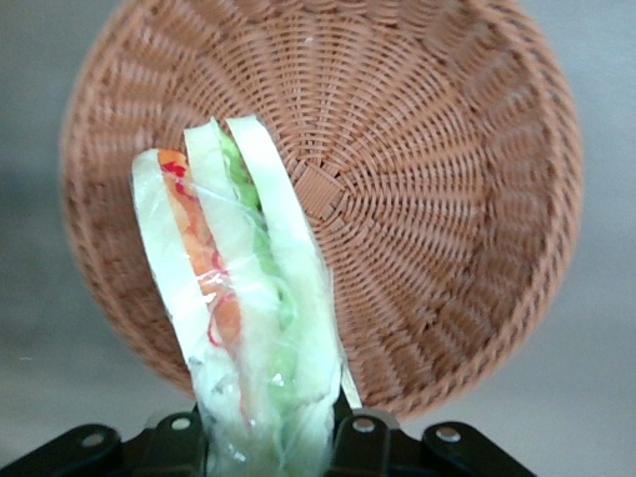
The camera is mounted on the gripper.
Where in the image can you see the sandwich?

[244, 311]

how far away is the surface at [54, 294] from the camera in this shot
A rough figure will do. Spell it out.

Thirty-six centimetres.

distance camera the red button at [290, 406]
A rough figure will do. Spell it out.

Not in view.

